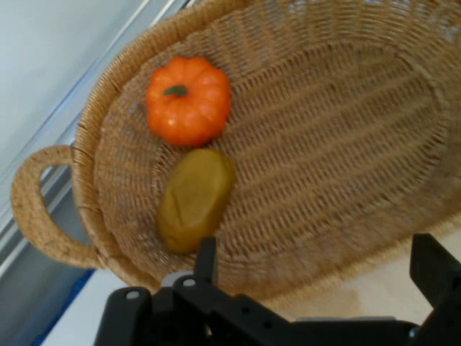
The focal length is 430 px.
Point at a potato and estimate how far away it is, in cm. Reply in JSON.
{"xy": [197, 191], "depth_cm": 34.4}
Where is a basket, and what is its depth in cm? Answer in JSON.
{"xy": [341, 136], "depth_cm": 39.2}
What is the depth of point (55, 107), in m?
0.508
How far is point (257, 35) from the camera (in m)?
0.422
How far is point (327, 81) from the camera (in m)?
0.416
